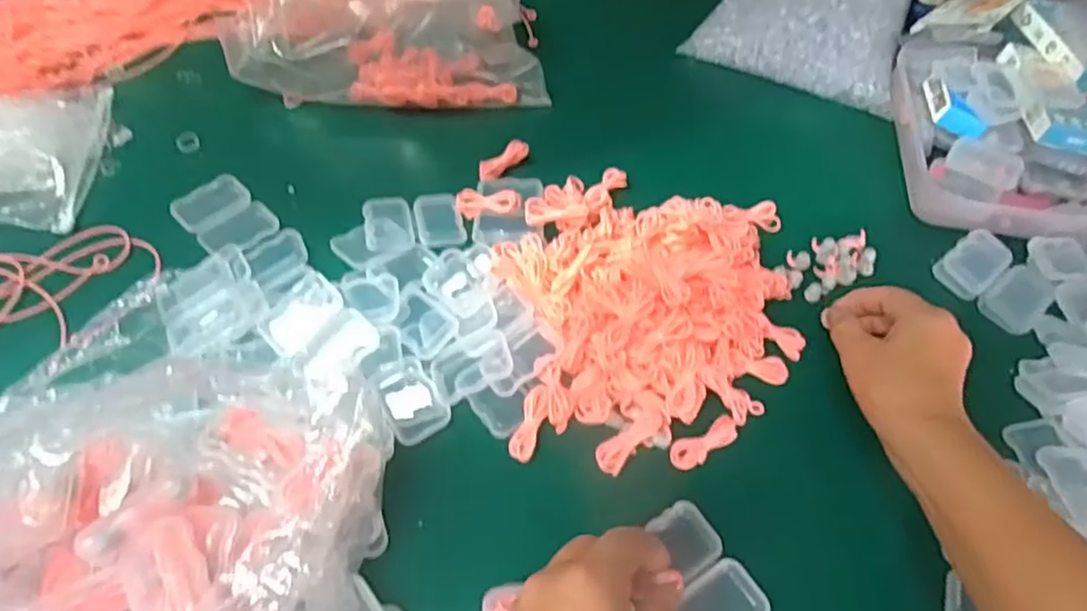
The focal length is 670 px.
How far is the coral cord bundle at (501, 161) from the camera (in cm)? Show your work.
Endpoints: (478, 177), (527, 143)
Actual size ≈ 5.2 cm
Size in the image = √((527 − 478)² + (177 − 143)²) = 60 px
Depth = focal length × actual size / size in the image = 670 × 5.2 / 60 = 58.1 cm
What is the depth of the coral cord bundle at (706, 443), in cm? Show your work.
Endpoints: (670, 462), (737, 425)
Actual size ≈ 4.9 cm
Size in the image = √((737 − 670)² + (462 − 425)²) = 77 px
Depth = focal length × actual size / size in the image = 670 × 4.9 / 77 = 42.6 cm
